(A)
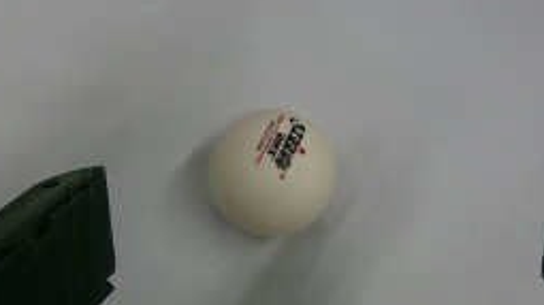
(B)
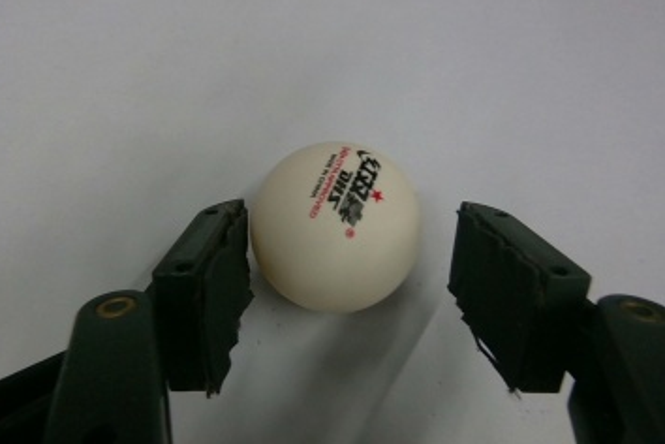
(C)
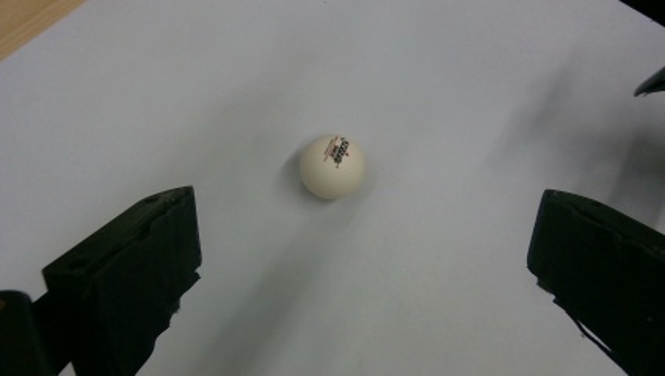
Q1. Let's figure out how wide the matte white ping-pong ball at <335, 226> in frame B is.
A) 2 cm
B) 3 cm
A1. B) 3 cm

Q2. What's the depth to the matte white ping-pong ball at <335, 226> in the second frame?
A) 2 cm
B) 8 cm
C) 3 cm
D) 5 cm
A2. B) 8 cm

